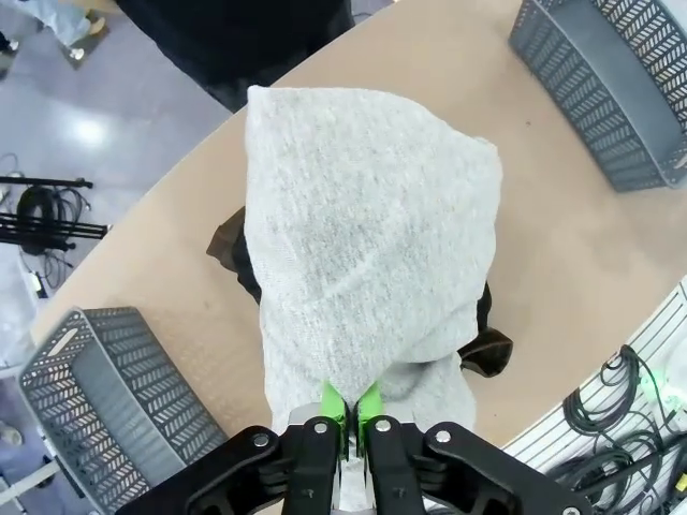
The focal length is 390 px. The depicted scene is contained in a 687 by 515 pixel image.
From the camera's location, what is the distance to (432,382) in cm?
14.4

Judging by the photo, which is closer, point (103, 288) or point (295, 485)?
point (295, 485)

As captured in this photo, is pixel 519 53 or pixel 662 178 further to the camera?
pixel 519 53

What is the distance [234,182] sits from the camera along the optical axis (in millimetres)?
504

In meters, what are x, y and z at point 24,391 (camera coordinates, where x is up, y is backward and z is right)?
(-0.198, -0.421, -0.481)

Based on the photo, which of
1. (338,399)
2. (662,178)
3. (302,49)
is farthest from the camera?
(302,49)

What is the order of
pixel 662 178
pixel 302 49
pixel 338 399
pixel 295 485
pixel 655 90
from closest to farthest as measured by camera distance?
pixel 295 485
pixel 338 399
pixel 662 178
pixel 655 90
pixel 302 49

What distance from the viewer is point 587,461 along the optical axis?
1.839 ft

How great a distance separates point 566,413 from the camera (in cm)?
58.9

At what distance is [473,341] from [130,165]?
1.57 metres

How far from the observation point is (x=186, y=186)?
0.51m

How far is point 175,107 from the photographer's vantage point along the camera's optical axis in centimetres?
144.1

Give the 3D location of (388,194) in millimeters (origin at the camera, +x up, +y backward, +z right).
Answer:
(20, -118, 14)

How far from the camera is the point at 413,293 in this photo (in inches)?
4.93

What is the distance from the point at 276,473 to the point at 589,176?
0.54 m

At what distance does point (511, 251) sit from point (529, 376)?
0.17 m

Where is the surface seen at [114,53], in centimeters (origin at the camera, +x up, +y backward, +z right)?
(102.1, -148.7, -112.2)

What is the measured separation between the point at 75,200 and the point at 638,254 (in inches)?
77.90

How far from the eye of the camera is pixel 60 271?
4.954ft

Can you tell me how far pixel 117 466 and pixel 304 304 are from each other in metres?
0.60

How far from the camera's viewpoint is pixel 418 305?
0.13 meters
